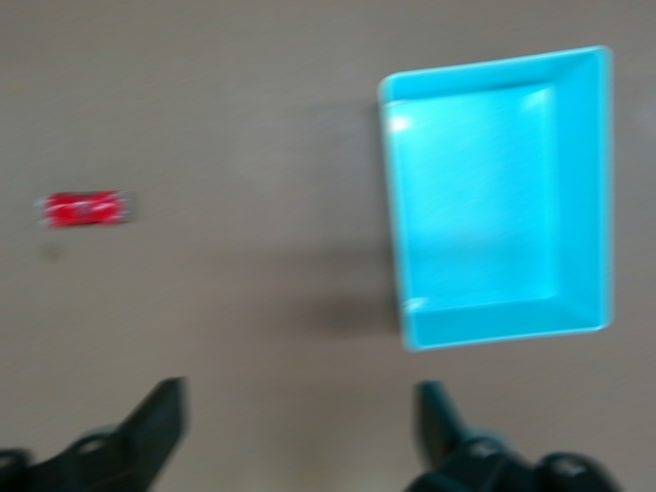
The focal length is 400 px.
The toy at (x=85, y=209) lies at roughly 52.3 cm from the camera.
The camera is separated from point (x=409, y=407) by 60.2 cm.
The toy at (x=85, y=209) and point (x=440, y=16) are 52.9 cm apart.
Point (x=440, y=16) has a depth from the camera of 50.7 cm.
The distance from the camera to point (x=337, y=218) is 55.5 cm.
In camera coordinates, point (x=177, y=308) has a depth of 58.3 cm.
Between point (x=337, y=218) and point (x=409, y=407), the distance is 30.8 cm.
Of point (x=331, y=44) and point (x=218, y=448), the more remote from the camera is point (x=218, y=448).
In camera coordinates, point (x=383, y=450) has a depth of 61.6 cm.
